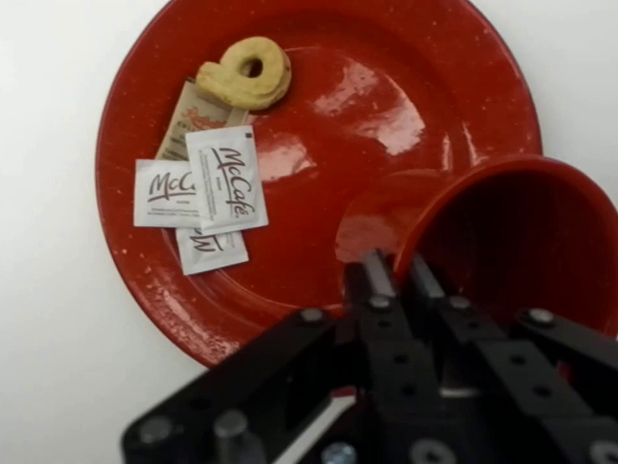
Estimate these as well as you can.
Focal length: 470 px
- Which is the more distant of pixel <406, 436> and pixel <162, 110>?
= pixel <162, 110>
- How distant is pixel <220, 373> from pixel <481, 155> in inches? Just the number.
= 8.8
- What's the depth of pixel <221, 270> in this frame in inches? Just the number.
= 11.7
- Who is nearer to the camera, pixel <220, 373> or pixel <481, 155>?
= pixel <220, 373>
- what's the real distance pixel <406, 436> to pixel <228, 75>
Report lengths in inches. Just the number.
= 9.7
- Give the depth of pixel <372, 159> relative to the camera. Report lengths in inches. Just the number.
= 11.3
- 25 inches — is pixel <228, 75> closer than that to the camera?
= Yes
